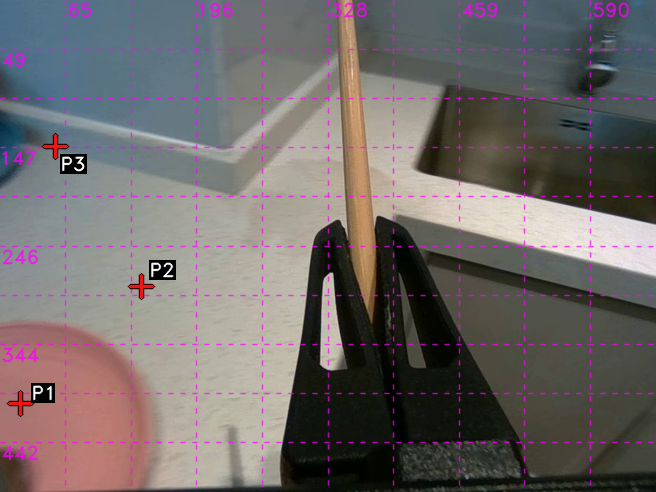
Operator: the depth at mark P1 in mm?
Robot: Around 281 millimeters.
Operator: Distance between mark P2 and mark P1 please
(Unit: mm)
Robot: Around 123 millimeters.
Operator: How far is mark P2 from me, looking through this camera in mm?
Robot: Around 377 millimeters.
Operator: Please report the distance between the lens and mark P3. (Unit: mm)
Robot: Around 541 millimeters.
